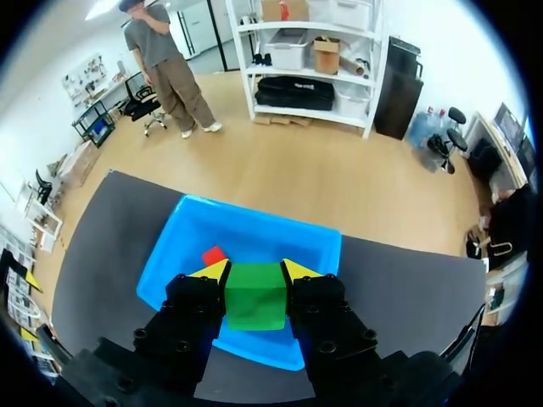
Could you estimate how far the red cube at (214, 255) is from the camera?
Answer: 0.23 metres.
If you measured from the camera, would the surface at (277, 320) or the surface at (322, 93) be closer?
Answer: The surface at (277, 320).
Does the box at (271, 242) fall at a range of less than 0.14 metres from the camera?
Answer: Nope.
